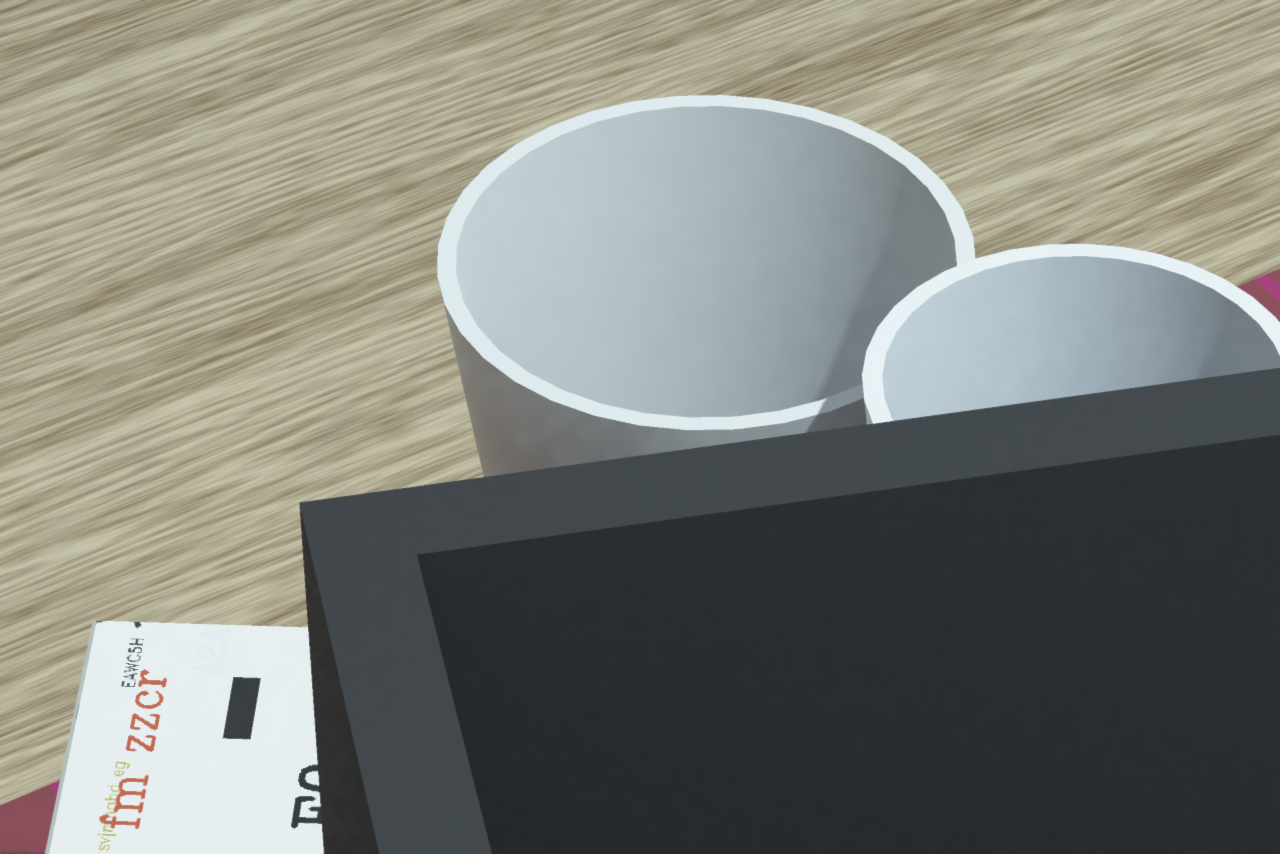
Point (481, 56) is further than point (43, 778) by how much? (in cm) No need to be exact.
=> roughly 33 cm
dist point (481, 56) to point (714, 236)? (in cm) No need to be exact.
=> roughly 134 cm
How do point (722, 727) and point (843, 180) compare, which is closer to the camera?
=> point (722, 727)
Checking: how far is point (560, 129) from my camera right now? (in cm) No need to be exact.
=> roughly 88 cm
